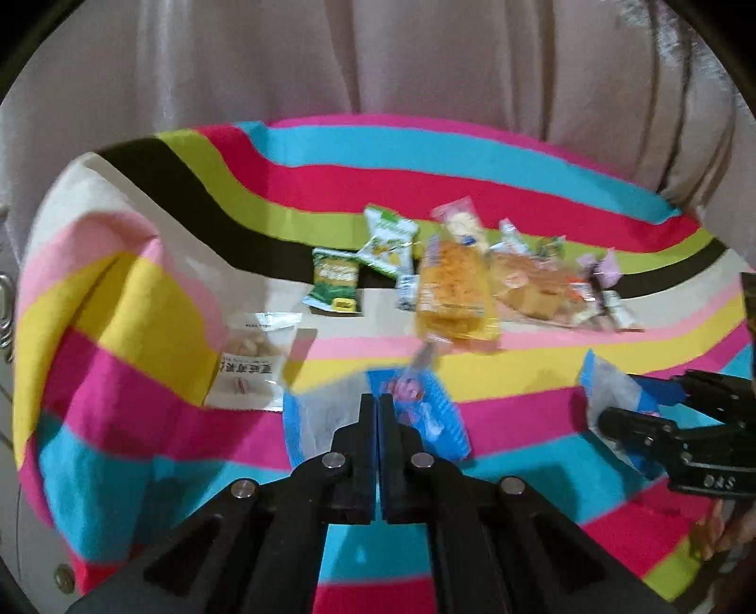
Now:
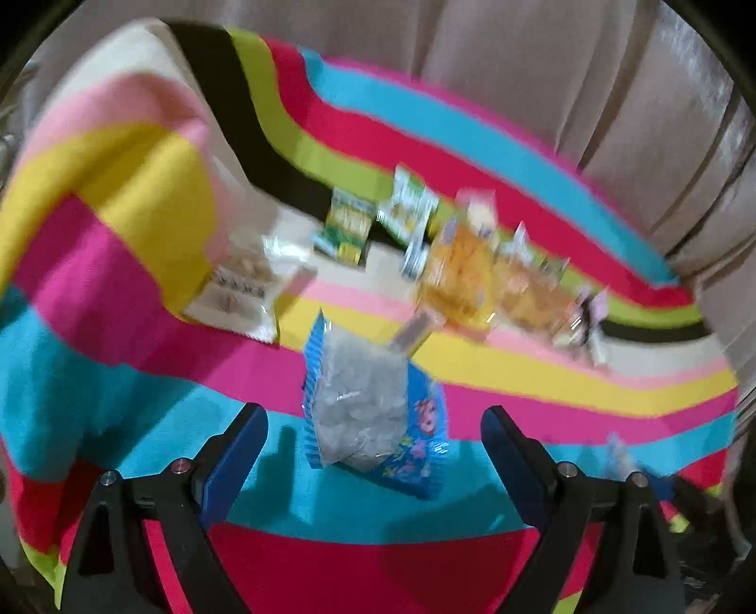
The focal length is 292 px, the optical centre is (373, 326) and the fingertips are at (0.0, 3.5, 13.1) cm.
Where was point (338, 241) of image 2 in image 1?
[329, 297]
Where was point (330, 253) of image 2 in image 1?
[325, 310]
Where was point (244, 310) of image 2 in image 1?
[256, 387]
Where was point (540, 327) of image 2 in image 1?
[554, 312]
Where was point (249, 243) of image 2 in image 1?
[246, 324]
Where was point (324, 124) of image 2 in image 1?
[287, 188]
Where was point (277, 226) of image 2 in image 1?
[270, 299]
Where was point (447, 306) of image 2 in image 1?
[449, 327]
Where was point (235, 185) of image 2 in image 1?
[217, 276]
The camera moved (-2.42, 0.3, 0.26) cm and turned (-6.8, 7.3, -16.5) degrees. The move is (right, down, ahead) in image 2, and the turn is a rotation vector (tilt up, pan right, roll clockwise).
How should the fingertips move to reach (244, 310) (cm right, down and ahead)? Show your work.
Same point in image 1: (256, 387)
Lens distortion: small
Corrected for the turn = (256, 387) rotated by (6.8, -7.3, 16.5) degrees = (204, 312)
Disparity in x = 204 - 244 = -40 px
Pixels from centre = 204 - 373 = -169 px
Depth = (focal length · move right - pixels from centre · move ahead) / disparity = (292 · (-2.42) - (-169) · 0.26) / (-40) = (-706.64 - (-43.94)) / (-40) = -662.7 / (-40) = 16.6 cm
Right of the camera ≈ -7.9 cm
Down from the camera ≈ -1.0 cm
From the fingertips = (right, down, depth) - fingertips = (-7.9, -1.0, 16.6) - (0.0, 3.5, 13.1) = (-7.9, -4.5, 3.5) cm
Between the fingers? no
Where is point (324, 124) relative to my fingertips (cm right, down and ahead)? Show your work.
Same point in image 1: (287, 188)
Lens distortion: too large to triangulate
Estimated depth ≈ 23.5 cm
Right of the camera ≈ -4.8 cm
Down from the camera ≈ -19.9 cm
From the fingertips = (right, down, depth) - fingertips = (-4.8, -19.9, 23.5) - (0.0, 3.5, 13.1) = (-4.8, -23.4, 10.4) cm
Between the fingers? no
